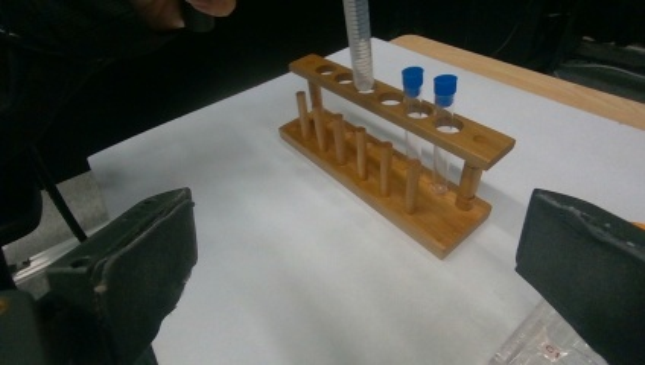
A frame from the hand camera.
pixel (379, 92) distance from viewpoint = 12in
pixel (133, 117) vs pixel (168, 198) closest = pixel (168, 198)
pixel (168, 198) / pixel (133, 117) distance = 49in
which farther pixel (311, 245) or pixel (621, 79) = pixel (621, 79)
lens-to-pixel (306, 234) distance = 12in
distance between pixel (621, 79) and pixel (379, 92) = 71in
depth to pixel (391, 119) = 11in
